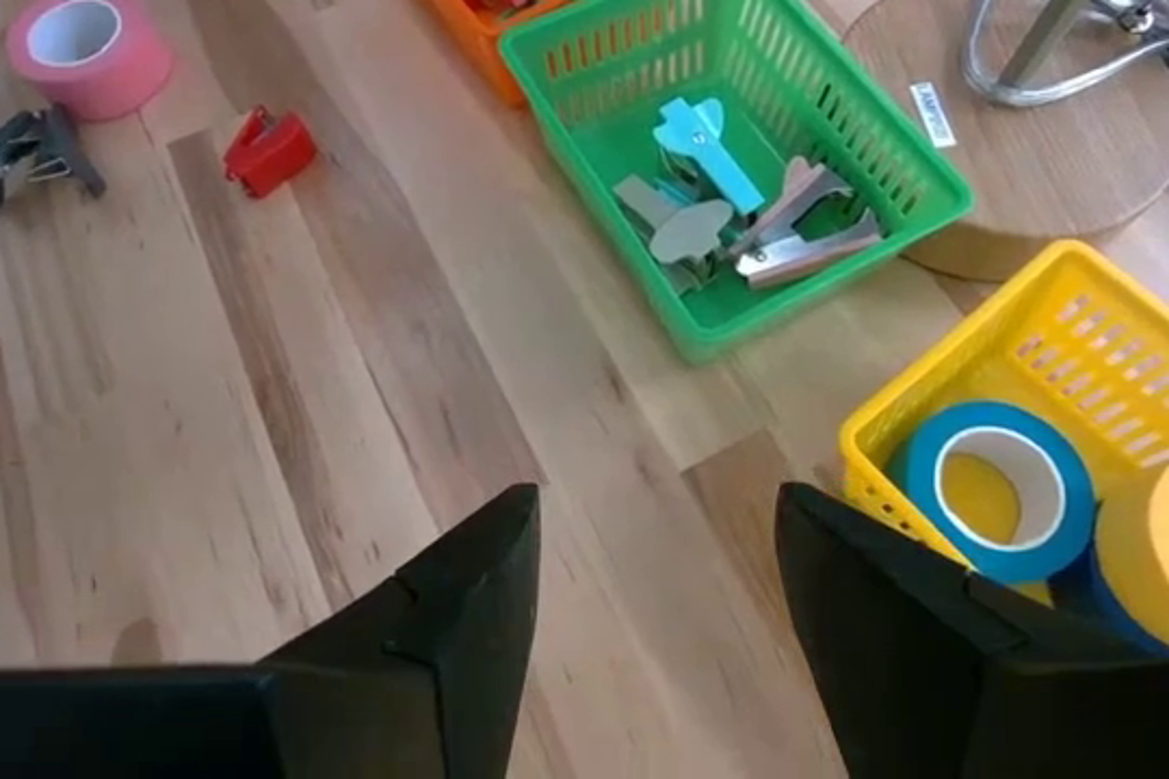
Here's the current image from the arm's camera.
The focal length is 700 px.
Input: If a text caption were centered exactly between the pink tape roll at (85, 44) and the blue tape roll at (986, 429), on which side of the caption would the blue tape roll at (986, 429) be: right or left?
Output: Right.
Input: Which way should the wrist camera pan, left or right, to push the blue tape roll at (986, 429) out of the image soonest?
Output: Left.
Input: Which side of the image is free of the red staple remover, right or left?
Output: Right.
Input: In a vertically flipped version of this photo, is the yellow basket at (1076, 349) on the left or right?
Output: Right.
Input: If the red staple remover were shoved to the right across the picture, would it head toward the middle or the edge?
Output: The middle.
